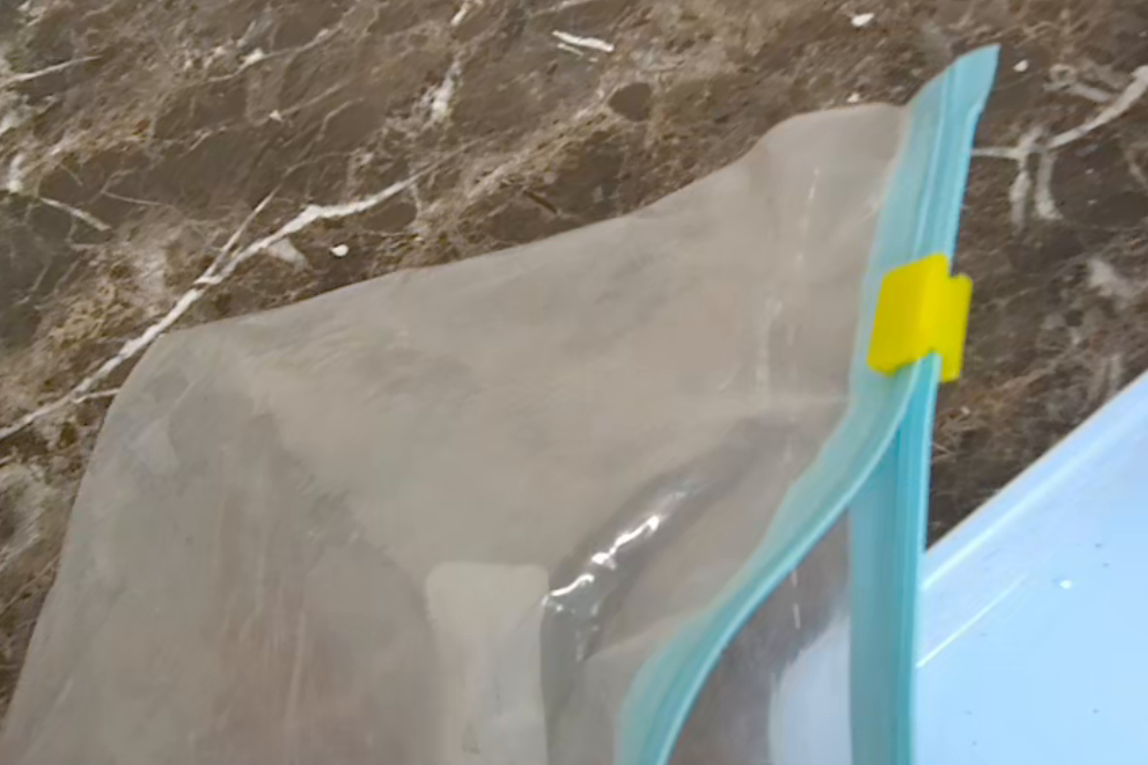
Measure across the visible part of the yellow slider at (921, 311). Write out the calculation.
True size ≈ 1.4 cm
Edges: (914, 362), (930, 255)
Size in pixels = √((930 - 914)² + (362 - 255)²) = 108 px
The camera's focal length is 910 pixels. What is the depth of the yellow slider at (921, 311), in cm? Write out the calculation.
Distance from the camera = focal length · true size / size in pixels = 910 · 1.4 / 108 = 11.8 cm
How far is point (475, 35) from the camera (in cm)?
36.3
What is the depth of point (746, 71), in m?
0.329
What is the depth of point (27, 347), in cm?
36.3
